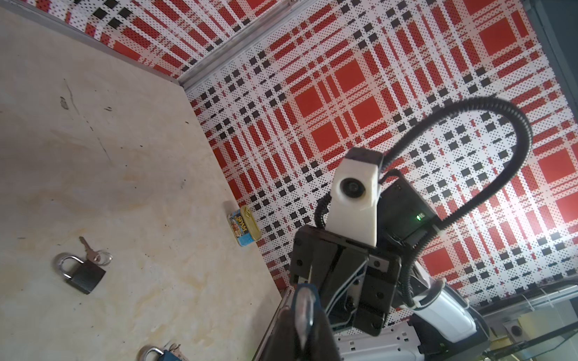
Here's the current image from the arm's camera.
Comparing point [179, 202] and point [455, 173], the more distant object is point [455, 173].
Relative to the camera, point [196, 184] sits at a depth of 0.616 m.
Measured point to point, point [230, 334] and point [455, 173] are 0.703 m apart.
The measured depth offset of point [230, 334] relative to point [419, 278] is 0.183 m.
